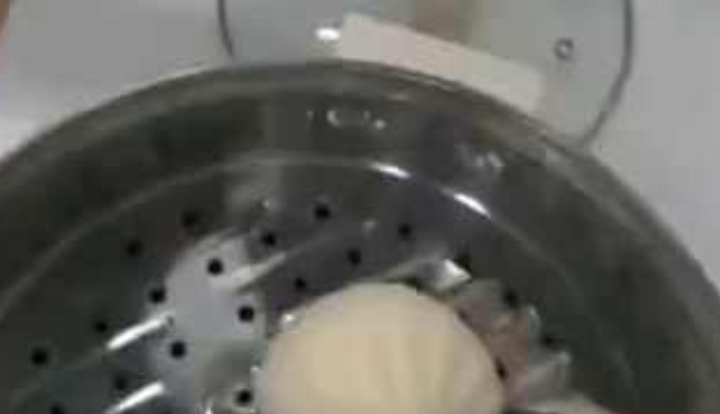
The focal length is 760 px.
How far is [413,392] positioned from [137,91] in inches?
5.23

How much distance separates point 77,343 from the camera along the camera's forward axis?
0.929ft

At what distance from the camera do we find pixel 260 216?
30.8 cm

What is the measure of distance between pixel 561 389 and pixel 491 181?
0.086 meters

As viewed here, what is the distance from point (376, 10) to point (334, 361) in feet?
1.249

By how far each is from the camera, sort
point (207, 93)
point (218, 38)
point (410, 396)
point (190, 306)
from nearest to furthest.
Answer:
point (410, 396) → point (207, 93) → point (190, 306) → point (218, 38)

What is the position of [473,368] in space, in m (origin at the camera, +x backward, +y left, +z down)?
(-0.189, -0.029, 0.041)

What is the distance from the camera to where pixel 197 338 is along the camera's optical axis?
28.9 centimetres

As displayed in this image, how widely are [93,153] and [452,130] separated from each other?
12.2cm

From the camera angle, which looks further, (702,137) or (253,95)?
(702,137)

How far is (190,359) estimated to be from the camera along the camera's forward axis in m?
0.285

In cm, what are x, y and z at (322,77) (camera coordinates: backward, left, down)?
(-25.6, 1.2, -4.3)

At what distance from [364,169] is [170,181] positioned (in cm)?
7.8

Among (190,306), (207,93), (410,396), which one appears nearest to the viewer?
(410,396)

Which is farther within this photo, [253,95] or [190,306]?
[190,306]

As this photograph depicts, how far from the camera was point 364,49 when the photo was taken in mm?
285

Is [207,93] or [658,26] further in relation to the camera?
[658,26]

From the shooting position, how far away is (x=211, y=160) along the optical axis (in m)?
0.297

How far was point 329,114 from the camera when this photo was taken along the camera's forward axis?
27.5cm

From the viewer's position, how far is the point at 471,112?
256 millimetres

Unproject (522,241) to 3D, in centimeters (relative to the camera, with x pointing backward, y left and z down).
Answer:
(-30.4, -6.5, 1.4)

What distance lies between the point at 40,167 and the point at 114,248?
0.070 metres

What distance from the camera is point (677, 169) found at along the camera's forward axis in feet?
1.652
